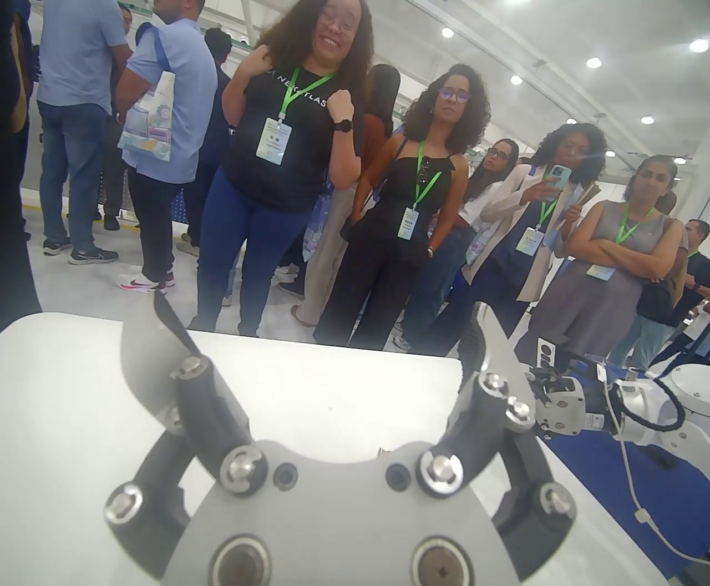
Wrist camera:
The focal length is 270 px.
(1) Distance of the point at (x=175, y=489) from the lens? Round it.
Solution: 3 in
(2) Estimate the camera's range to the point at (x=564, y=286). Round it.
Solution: 53 in
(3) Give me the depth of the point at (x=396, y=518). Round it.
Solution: 2 in
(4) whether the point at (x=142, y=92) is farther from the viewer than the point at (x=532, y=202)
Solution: nope
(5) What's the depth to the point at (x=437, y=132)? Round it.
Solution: 44 in
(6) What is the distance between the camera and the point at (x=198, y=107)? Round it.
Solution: 45 in
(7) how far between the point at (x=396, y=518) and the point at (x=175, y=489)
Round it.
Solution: 2 in
